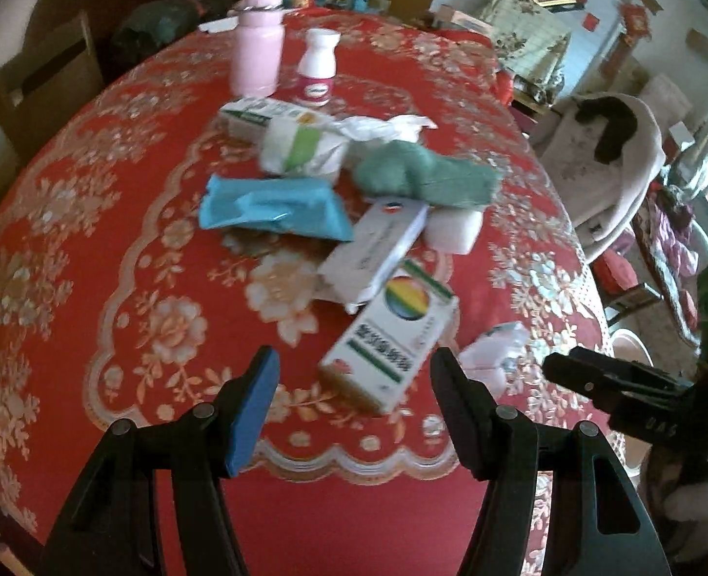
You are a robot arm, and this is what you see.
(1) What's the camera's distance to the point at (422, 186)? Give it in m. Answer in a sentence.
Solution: The z-distance from the camera to the point at (422, 186) is 0.24 metres.
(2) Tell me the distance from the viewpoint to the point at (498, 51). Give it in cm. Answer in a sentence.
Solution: The point at (498, 51) sits 183 centimetres from the camera.
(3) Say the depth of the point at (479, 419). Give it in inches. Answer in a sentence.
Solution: The camera sees the point at (479, 419) at a depth of 3 inches.
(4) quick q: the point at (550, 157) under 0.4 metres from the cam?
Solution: No
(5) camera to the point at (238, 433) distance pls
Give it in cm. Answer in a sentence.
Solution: The point at (238, 433) sits 7 centimetres from the camera.
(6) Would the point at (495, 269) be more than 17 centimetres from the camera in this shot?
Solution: Yes
